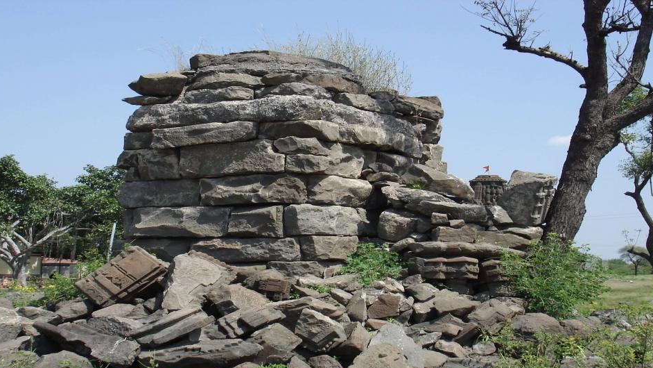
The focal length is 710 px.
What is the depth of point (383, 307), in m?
6.81
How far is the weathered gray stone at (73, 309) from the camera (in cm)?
656.6
